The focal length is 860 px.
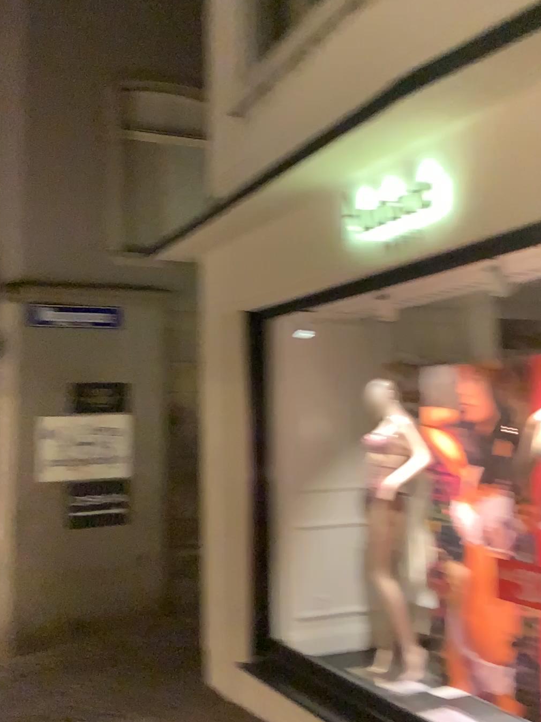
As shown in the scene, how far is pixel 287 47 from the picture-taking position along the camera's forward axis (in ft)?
16.0

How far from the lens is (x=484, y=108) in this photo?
315 cm

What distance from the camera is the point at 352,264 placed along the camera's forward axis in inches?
165

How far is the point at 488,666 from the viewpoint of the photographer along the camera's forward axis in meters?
4.50

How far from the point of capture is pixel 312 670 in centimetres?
485

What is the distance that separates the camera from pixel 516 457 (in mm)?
4136

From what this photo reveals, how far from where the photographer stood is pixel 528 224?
3133mm

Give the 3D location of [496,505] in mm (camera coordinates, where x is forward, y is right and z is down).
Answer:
(4398, 1156, 736)

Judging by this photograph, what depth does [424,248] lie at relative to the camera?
370 centimetres

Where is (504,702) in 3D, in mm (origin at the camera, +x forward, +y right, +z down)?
(4499, 1206, 1751)

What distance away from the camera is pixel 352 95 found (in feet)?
13.5

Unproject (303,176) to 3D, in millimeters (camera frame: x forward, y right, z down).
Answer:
(4047, 160, -885)
